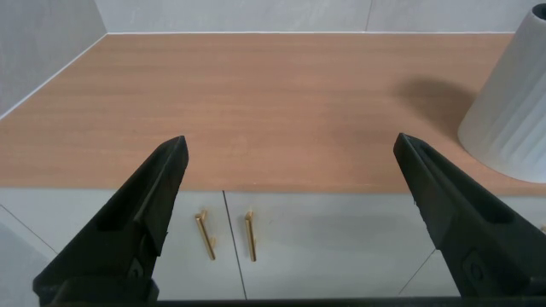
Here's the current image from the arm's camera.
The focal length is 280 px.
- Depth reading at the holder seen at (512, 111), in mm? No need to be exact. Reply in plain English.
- Along the camera's viewing axis, the holder seen at (512, 111) is 373 mm out.
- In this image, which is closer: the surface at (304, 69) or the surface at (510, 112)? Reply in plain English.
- Checking the surface at (304, 69) against the surface at (510, 112), the one with less depth is the surface at (510, 112).
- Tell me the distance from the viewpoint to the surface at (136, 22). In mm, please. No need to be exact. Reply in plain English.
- From the viewpoint of this photo, the surface at (136, 22) is 828 mm away.
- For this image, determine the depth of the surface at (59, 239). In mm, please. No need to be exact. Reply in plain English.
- The camera sees the surface at (59, 239) at a depth of 545 mm.
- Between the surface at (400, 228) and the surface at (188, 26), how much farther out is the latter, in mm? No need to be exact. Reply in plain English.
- Relative to the camera, the surface at (188, 26) is deeper than the surface at (400, 228) by 337 mm.
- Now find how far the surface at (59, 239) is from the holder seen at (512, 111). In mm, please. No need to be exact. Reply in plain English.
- Going straight from the holder seen at (512, 111) to the surface at (59, 239) covers 801 mm.
